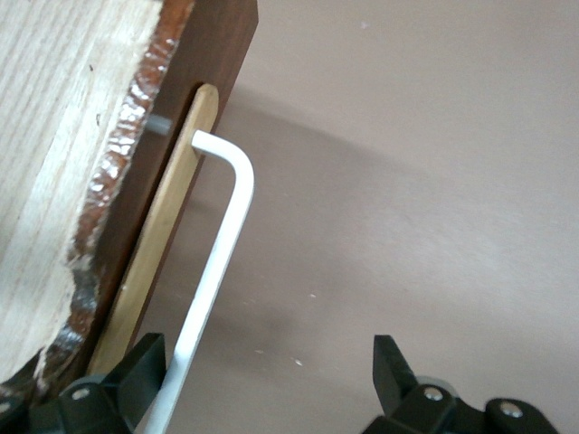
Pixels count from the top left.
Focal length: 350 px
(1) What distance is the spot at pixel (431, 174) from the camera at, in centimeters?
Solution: 29.4cm
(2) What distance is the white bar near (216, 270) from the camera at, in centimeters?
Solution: 14.3cm
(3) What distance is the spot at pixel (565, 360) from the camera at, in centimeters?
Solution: 27.9cm
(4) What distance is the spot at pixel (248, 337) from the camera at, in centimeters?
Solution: 28.5cm
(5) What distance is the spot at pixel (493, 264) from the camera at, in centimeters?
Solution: 28.7cm
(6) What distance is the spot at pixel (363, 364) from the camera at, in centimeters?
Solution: 28.2cm
